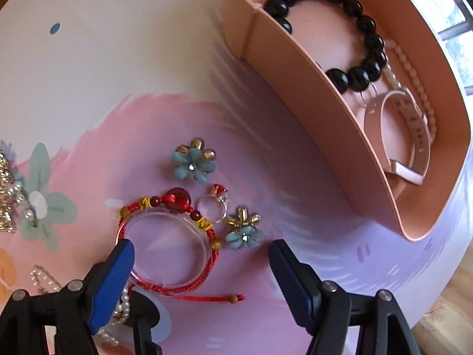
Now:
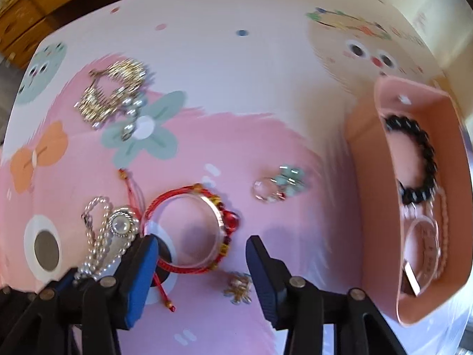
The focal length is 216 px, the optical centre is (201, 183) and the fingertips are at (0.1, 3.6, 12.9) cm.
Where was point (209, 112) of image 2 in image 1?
[72, 147]
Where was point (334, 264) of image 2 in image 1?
[307, 210]
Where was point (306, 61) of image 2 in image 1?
out of view
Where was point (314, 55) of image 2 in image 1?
out of view
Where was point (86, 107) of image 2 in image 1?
out of view
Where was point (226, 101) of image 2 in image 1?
[78, 119]
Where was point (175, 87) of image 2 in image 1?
[32, 144]
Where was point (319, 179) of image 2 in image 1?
[230, 129]
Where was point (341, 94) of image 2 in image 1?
[199, 5]
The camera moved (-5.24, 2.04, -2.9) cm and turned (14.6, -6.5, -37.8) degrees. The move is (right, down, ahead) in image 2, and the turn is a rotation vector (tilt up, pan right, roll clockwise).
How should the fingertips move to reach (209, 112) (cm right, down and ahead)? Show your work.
Match in image 1: (72, 147)
Lens distortion: too large to triangulate
Estimated depth: about 16.1 cm
Right of the camera: about 0.6 cm
Down from the camera: about -5.5 cm
From the fingertips = (right, down, depth) - fingertips = (0.6, -5.5, 16.1) - (0.1, 3.6, 12.9) = (0.5, -9.1, 3.2) cm
Between the fingers? no
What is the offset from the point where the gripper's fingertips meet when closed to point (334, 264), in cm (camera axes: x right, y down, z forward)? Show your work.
Match in image 1: (307, 210)
Lens distortion: too large to triangulate
Estimated depth: about 12.5 cm
Right of the camera: about 9.5 cm
Down from the camera: about 5.8 cm
From the fingertips = (right, down, depth) - fingertips = (9.5, 5.8, 12.5) - (0.1, 3.6, 12.9) = (9.4, 2.2, -0.4) cm
Between the fingers? no
